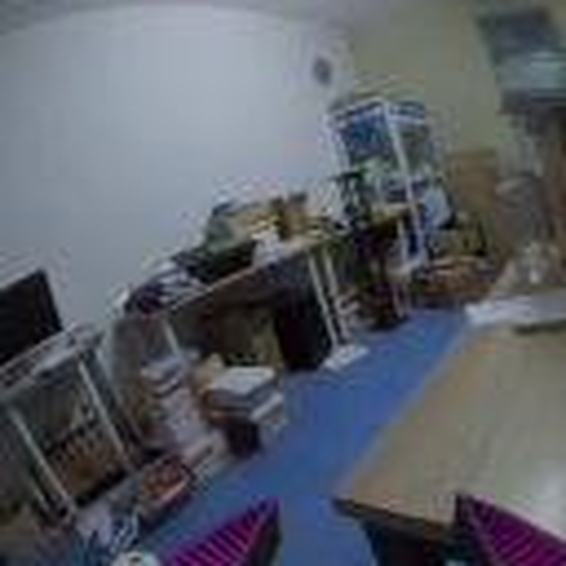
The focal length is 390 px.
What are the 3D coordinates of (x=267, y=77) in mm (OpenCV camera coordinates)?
(-217, -1845, 3094)

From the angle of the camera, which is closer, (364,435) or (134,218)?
(364,435)

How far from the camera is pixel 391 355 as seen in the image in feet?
7.153

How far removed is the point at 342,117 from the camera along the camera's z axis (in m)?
3.496

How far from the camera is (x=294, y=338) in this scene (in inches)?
92.32

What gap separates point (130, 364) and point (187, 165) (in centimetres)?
132.3

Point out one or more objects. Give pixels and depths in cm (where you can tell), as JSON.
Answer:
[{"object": "wooden tabletop", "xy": [523, 435], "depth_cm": 25.8}, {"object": "monitor", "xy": [11, 320]}]

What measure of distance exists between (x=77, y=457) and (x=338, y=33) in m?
4.814

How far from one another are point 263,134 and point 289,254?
1276mm

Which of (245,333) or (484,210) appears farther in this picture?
(484,210)

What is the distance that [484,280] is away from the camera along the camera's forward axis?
8.708 ft

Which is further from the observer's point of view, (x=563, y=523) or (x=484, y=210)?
(x=484, y=210)

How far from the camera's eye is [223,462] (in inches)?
63.59

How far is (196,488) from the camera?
58.13 inches

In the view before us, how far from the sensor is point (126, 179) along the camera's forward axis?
218.0 cm

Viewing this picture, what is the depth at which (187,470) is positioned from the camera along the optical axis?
148.0 centimetres

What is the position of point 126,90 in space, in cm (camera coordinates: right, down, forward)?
(-110.4, -132.8, 219.0)

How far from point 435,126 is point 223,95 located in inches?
89.94
